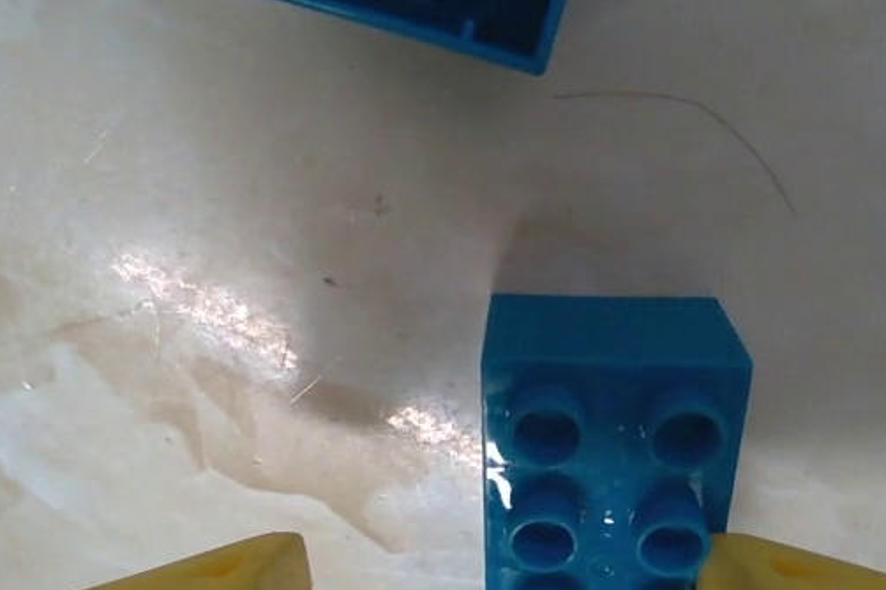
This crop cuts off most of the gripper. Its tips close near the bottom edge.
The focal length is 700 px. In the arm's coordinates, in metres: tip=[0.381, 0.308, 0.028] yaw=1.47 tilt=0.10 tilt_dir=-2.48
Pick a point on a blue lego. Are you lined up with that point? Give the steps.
Blue lego: pixel (613, 398)
Spot straight below the gripper: (506, 566)
Offset right in the picture ≈ 0.012 m
Offset up in the picture ≈ 0.027 m
Picture right, in the arm's axes = (cos(yaw), sin(yaw)) = (cos(1.47), sin(1.47)) = (0.101, 0.995)
Picture up, in the arm's axes = (-sin(yaw), cos(yaw)) = (-0.995, 0.101)
Move = offset right × picture right + offset up × picture up = 0.012 × (0.101, 0.995) + 0.027 × (-0.995, 0.101) = (-0.026, 0.015) m
Target = tip + move = (0.381, 0.308) + (-0.026, 0.015) = (0.355, 0.323) m
Length of the move = √((-0.026)² + 0.015²) = 0.030 m
Lined up (within 0.02 m)? 0.030 ≥ 0.02, so no
